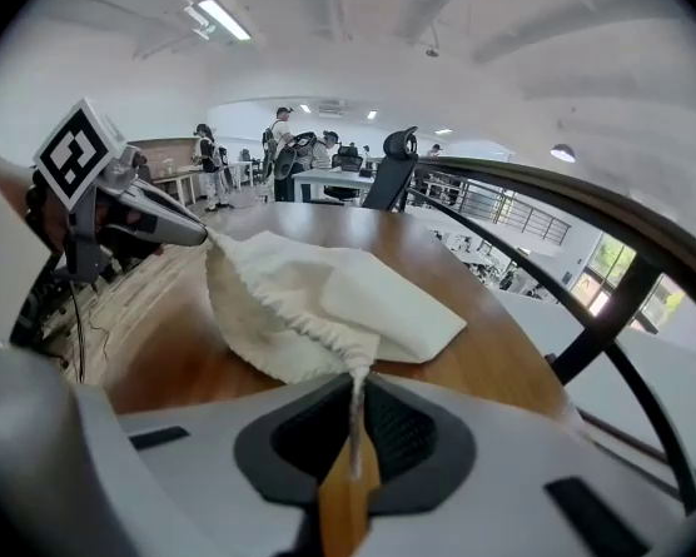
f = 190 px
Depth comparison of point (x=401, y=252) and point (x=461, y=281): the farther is point (x=401, y=252).
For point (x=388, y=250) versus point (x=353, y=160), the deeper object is point (x=353, y=160).
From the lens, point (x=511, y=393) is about 158mm away.
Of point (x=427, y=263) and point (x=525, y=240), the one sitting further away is point (x=525, y=240).
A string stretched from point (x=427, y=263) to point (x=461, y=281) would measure 86mm.
